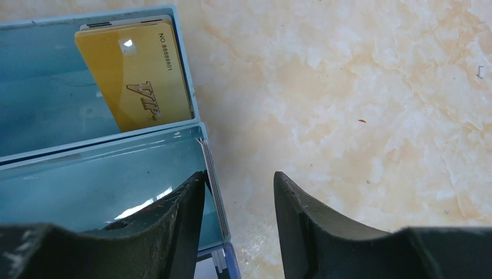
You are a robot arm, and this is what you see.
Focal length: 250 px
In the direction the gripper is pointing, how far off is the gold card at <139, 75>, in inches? 2.3 inches.
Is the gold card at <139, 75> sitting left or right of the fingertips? Left.
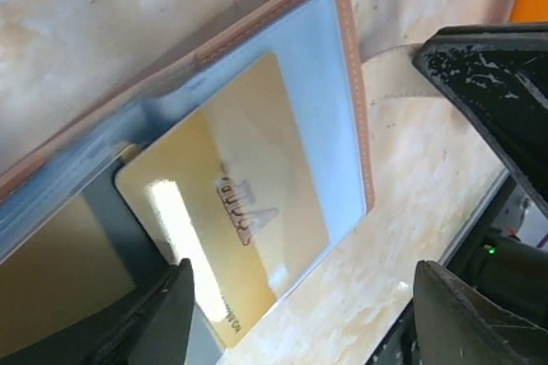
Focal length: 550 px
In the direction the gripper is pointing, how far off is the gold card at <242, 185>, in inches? 1.0 inches.
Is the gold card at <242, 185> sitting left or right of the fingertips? Left.
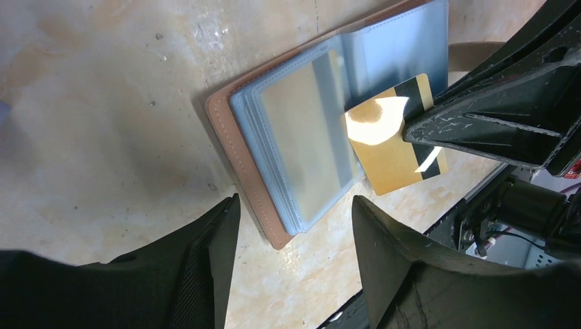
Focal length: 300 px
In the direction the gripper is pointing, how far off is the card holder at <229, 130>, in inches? 0.9 inches.
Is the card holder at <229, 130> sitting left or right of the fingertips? Left.
